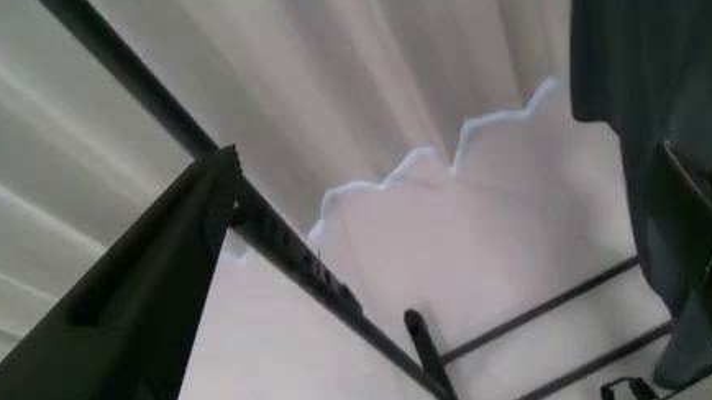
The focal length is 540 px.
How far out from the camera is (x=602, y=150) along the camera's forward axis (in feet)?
3.938

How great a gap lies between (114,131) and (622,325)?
1042 mm

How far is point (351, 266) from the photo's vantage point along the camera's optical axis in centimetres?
129.1

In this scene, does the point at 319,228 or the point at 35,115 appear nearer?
the point at 35,115

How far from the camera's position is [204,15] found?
0.960m

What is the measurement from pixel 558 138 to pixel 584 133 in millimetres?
63

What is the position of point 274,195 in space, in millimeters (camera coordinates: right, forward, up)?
(-188, 1286, 10)

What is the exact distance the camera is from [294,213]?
1.347m

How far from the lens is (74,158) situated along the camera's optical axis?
42.96 inches

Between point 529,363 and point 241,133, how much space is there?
751 mm

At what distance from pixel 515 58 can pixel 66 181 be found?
3.301 ft

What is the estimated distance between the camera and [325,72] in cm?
111.5

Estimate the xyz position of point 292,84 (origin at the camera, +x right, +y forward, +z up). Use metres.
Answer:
(-0.130, 1.124, 0.243)

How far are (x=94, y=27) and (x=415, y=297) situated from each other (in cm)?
95.4

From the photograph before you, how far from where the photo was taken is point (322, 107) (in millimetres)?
1186

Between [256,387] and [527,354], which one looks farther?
[256,387]

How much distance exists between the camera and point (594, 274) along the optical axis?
105.2 centimetres

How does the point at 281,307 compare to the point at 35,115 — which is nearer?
the point at 35,115

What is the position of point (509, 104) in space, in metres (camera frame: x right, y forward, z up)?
(0.396, 1.333, 0.246)

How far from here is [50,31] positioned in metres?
0.889

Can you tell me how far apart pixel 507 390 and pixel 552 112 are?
27.27 inches
